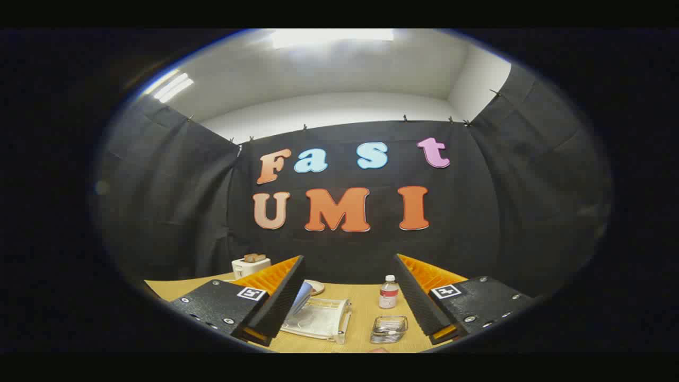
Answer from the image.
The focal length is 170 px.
The small bottle at pixel [388, 292] and the light wooden table at pixel [366, 297] sit about 25.9 cm from each other.
The camera sees the small bottle at pixel [388, 292] at a depth of 45.0 cm.
The distance between the lens and the point at [252, 235] is 107.4 cm.
Measured from the camera, the white toaster at pixel [248, 265] is 62.5 cm away.
